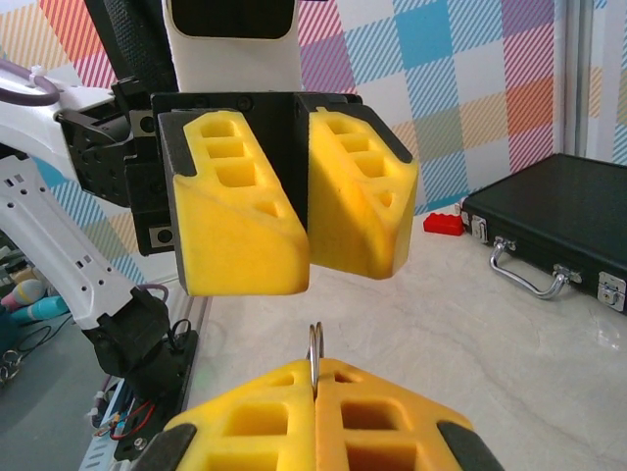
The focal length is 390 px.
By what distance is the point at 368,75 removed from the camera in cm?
66.4

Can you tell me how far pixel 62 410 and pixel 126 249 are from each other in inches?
12.34

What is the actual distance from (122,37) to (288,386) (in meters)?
0.196

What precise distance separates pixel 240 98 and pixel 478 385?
382mm

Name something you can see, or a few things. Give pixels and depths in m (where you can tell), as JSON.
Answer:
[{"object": "black case", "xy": [558, 226], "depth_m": 0.471}, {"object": "small red tag", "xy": [443, 222], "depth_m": 0.643}, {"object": "keyring", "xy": [315, 347]}]

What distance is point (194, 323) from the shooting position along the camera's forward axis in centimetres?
63.8

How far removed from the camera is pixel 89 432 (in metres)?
0.502

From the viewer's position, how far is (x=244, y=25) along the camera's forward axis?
0.141m

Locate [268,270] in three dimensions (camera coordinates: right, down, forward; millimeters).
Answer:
(-9, 8, 89)

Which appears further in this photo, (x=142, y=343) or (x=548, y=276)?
(x=548, y=276)

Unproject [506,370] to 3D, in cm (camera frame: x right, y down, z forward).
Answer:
(20.7, 14.0, 40.0)

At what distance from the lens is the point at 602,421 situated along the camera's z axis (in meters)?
0.332

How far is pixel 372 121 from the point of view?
0.452ft

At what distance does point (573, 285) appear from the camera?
455 millimetres

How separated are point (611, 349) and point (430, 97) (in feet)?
1.587

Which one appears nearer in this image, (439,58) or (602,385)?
(602,385)

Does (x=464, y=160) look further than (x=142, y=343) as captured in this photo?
Yes

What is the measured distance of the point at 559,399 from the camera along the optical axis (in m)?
0.358
